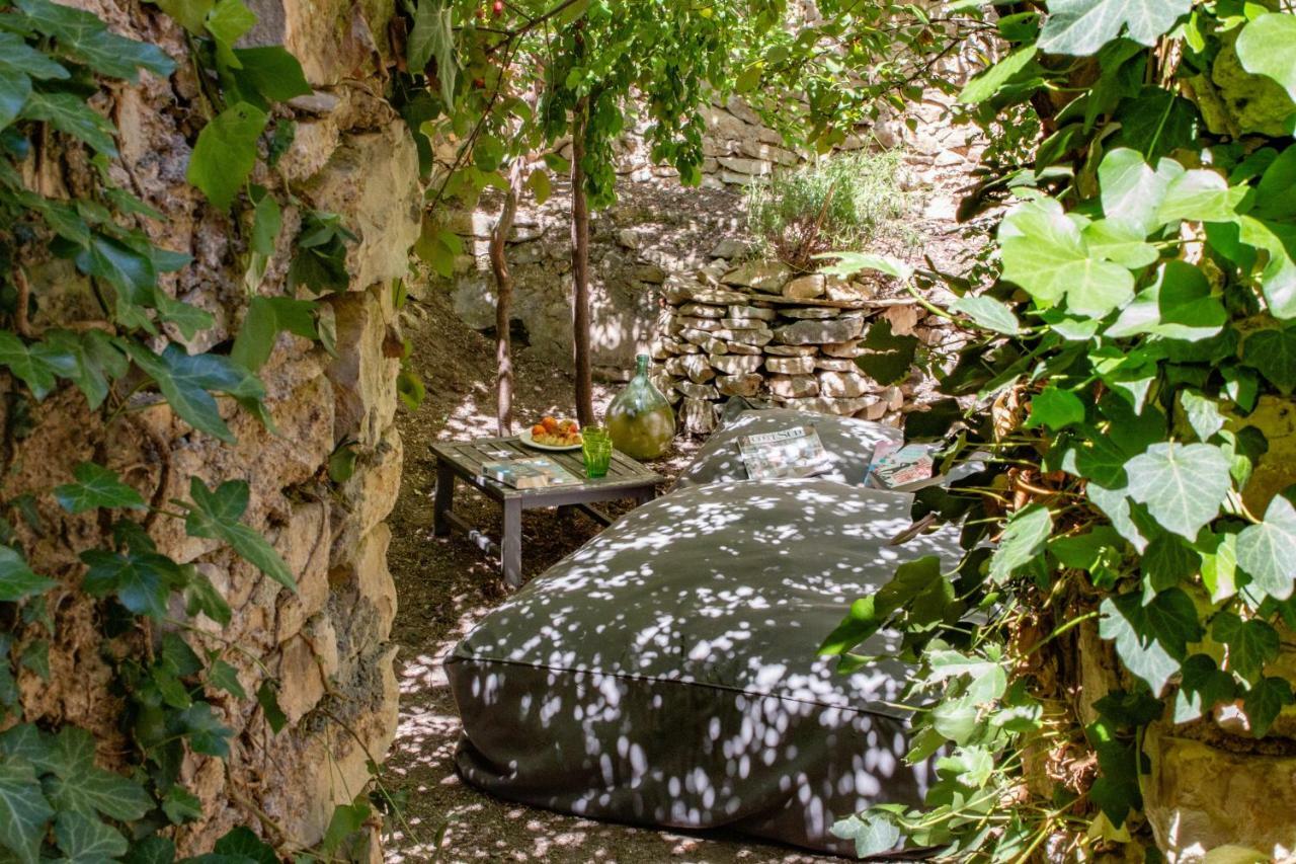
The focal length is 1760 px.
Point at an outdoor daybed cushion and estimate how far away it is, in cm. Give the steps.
Location: (699, 665)
Endpoints: (466, 728), (952, 560)
Size in the image = √((952 - 466)² + (728 - 560)²) = 514 px
Real size ≈ 125.0 cm
Distance = focal length × real size / size in the image = 1760 × 125.0 / 514 = 428.0 cm
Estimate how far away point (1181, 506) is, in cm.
244.1
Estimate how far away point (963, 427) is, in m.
2.827
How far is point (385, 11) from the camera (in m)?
2.994
